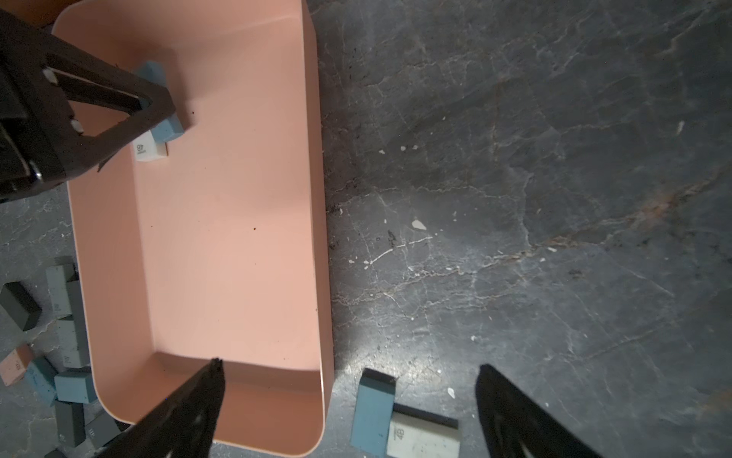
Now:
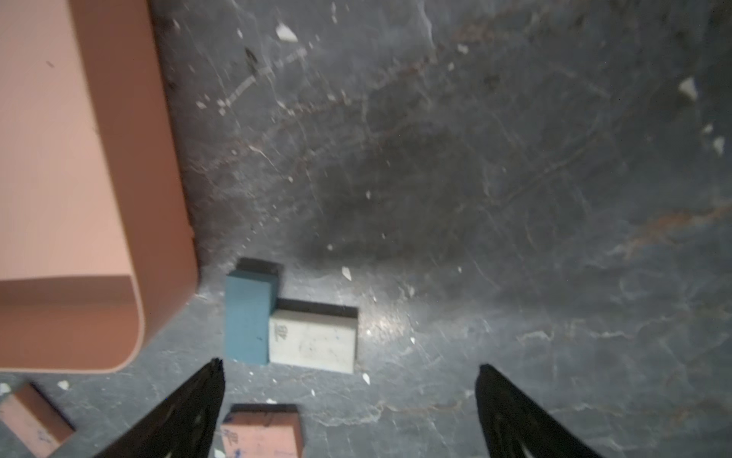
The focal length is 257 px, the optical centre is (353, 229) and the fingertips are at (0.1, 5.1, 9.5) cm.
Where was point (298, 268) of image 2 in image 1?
[412, 382]
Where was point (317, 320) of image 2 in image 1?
[428, 428]
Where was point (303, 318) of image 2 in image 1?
[416, 425]
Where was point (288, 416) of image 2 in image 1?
out of view
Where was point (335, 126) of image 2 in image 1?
[450, 287]
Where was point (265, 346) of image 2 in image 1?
[384, 442]
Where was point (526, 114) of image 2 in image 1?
[603, 299]
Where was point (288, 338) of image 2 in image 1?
[404, 439]
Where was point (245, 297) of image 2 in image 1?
[373, 402]
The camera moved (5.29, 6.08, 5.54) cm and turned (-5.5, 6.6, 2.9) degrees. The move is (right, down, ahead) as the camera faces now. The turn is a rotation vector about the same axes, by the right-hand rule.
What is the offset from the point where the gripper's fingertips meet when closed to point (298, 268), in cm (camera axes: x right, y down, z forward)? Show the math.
Same point in image 1: (412, 382)
Lens distortion: small
Without the rotation = (412, 382) rotated by (5.5, -6.6, -2.9) degrees = (386, 345)
Disparity in x = 386 - 298 = 88 px
Pixels from centre = 386 - 353 = 33 px
Depth = (focal length · move right - pixels from centre · move ahead) / disparity = (257 · 5.29 - 33 · 5.54) / 88 = (1359.53 - 182.82) / 88 = 1176.71 / 88 = 13.4 cm
Right of the camera = (x - centre x) · depth / focal length = (298 - 353) · 13.4 / 257 = -2.9 cm
Down from the camera = (y - centre y) · depth / focal length = (268 - 229) · 13.4 / 257 = 2.0 cm
From the fingertips = (right, down, depth) - fingertips = (-2.9, 2.0, 13.4) - (0.1, 5.1, 9.5) = (-3.0, -3.1, 3.9) cm
Between the fingers? no
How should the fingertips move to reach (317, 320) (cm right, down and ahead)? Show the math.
Same point in image 1: (428, 428)
Lens distortion: small
Without the rotation = (428, 428) rotated by (5.5, -6.6, -2.9) degrees = (401, 384)
Disparity in x = 401 - 317 = 84 px
Pixels from centre = 401 - 353 = 48 px
Depth = (focal length · move right - pixels from centre · move ahead) / disparity = (257 · 5.29 - 48 · 5.54) / 84 = (1359.53 - 265.92) / 84 = 1093.61 / 84 = 13.0 cm
Right of the camera ≈ -1.8 cm
Down from the camera ≈ 4.3 cm
From the fingertips = (right, down, depth) - fingertips = (-1.8, 4.3, 13.0) - (0.1, 5.1, 9.5) = (-1.9, -0.8, 3.5) cm
Between the fingers? no
